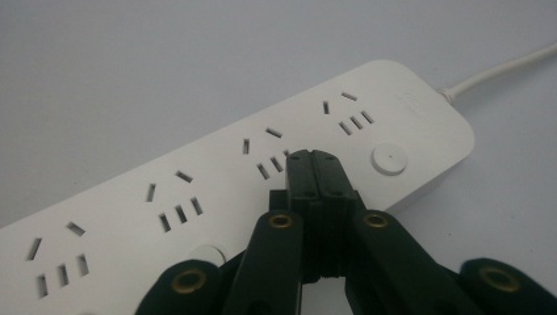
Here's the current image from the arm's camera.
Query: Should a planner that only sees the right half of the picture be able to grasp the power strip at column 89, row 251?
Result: No.
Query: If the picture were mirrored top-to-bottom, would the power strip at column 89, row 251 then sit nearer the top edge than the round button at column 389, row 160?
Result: Yes.
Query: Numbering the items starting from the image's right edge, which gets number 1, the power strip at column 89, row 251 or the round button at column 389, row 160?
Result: The round button.
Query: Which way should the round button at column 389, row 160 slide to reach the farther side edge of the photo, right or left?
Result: Left.
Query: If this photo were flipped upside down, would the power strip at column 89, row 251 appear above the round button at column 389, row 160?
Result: Yes.
